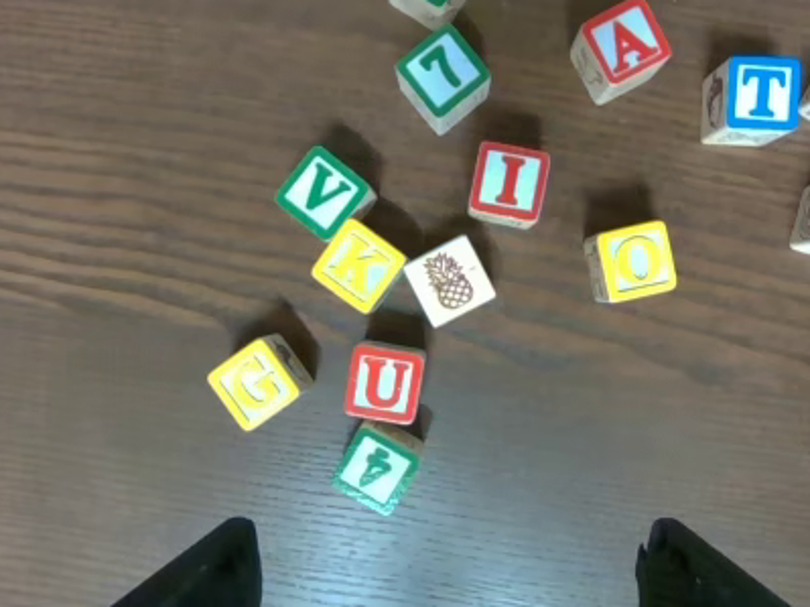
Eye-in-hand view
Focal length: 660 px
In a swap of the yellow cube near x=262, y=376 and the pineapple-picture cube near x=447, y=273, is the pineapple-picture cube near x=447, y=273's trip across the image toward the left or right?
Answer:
left
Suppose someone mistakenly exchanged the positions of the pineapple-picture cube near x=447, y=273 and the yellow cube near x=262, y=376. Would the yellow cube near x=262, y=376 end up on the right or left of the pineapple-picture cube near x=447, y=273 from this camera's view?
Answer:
right
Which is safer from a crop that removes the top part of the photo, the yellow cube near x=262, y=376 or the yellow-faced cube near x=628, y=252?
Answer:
the yellow cube
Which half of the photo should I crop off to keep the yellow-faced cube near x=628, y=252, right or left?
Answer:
left
